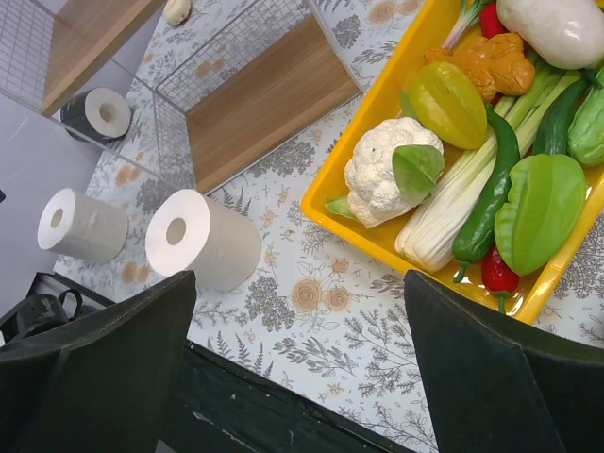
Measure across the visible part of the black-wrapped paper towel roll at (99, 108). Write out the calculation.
Physical size ≈ 10.6 cm
Edge pixels: (86, 135), (109, 89)
Size in pixels = √((109 − 86)² + (135 − 89)²) = 51 px
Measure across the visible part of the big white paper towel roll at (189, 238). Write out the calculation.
Physical size ≈ 14.6 cm
Edge pixels: (152, 219), (252, 272)
Size in pixels = √((252 − 152)² + (272 − 219)²) = 113 px
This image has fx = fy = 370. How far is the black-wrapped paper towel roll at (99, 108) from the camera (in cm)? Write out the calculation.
Distance = focal length × physical size ÷ size in pixels = 370 × 10.6 ÷ 51 = 76.9 cm
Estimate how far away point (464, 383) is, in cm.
9.3
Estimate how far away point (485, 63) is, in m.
0.371
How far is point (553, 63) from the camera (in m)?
0.337
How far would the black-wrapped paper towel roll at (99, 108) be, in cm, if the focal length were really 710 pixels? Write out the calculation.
Distance = focal length × physical size ÷ size in pixels = 710 × 10.6 ÷ 51 = 147.6 cm
